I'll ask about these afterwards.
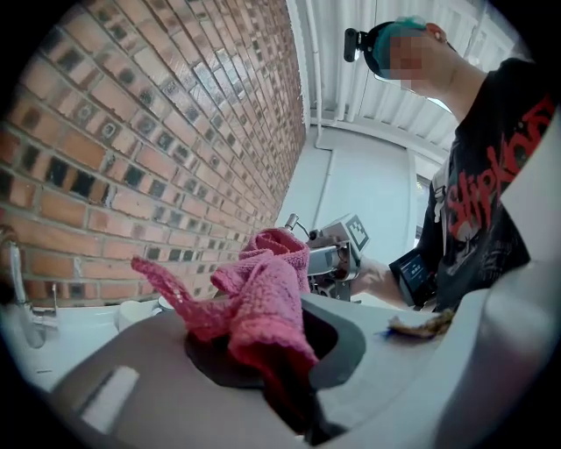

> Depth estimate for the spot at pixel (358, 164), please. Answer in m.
1.37 meters.
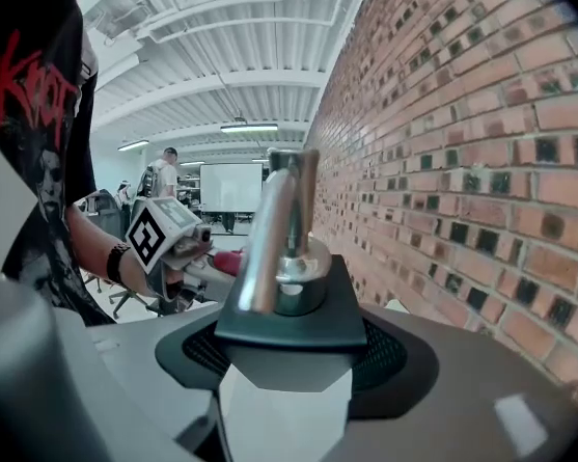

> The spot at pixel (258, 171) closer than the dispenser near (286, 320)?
No.
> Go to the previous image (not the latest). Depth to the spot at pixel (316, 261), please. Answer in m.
0.16 meters.
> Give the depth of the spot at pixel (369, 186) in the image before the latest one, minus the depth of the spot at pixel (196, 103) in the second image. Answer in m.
-1.06 meters.
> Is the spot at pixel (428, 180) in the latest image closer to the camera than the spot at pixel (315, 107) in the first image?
Yes.
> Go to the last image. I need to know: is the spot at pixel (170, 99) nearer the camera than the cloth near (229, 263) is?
No.
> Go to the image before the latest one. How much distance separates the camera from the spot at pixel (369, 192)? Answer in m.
1.27 meters.
